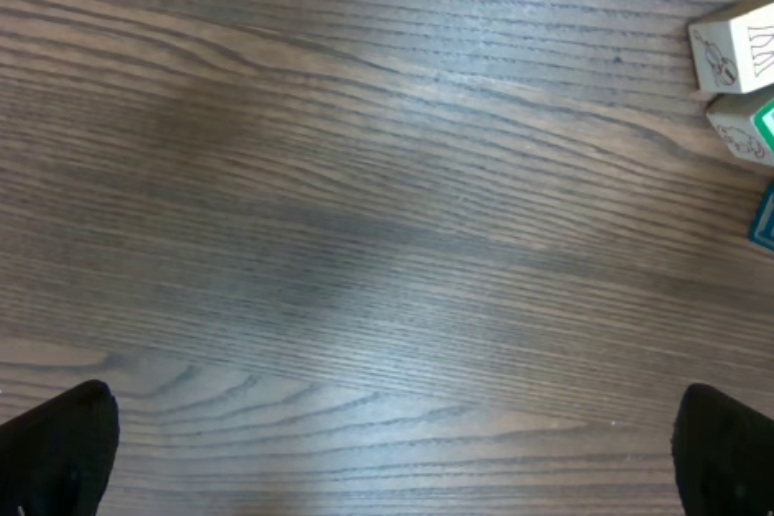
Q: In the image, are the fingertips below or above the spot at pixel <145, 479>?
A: Above
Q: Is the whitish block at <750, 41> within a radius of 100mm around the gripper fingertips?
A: No
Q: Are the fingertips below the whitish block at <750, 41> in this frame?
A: Yes
